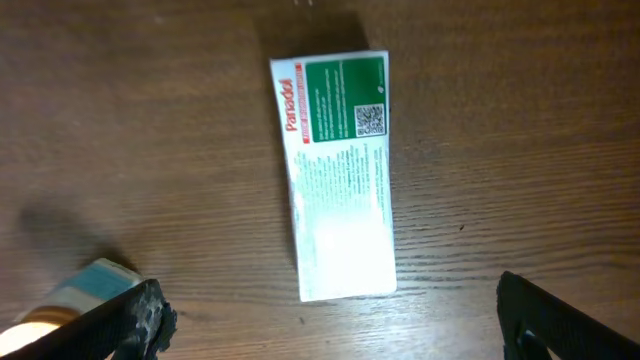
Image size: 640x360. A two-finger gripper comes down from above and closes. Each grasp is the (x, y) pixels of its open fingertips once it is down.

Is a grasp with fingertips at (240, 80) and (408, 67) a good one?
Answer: No

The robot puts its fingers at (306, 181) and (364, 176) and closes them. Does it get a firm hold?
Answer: No

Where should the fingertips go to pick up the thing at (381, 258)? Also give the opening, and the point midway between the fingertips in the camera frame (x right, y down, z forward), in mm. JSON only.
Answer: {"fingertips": [[268, 186], [400, 171]], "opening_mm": 71, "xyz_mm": [10, 0, 174]}

